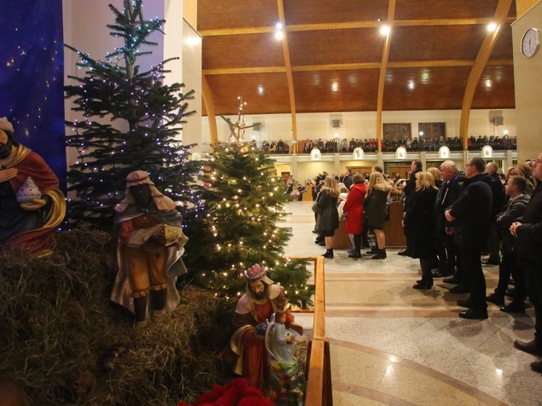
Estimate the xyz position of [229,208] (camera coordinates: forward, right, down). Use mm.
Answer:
(2791, -331, 44)

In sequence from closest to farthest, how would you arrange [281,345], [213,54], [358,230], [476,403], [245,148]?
[281,345] → [476,403] → [245,148] → [358,230] → [213,54]

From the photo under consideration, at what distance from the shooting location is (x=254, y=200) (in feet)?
9.32

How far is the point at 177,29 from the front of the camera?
4417 millimetres

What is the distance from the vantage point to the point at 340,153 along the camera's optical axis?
22913mm

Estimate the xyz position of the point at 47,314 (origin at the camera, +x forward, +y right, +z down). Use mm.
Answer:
(1590, -1005, 501)

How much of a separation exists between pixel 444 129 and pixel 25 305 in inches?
1010

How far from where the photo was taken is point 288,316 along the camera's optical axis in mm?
2114

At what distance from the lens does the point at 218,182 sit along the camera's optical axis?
292 centimetres

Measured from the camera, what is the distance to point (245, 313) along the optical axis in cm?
216

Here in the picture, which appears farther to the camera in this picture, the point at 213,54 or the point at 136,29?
the point at 213,54

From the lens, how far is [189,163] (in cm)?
285

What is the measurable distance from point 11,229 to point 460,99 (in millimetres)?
24348

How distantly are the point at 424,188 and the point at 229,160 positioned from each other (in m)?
2.85

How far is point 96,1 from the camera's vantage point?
334cm

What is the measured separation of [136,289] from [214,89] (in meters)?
20.0

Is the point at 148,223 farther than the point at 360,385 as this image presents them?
No

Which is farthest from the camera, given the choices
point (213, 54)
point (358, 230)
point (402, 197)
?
point (213, 54)

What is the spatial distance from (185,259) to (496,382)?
8.20 feet

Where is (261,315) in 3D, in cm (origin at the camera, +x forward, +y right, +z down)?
(214, -6, 68)

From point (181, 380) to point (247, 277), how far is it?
75cm

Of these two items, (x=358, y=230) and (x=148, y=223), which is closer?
(x=148, y=223)

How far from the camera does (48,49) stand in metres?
2.72
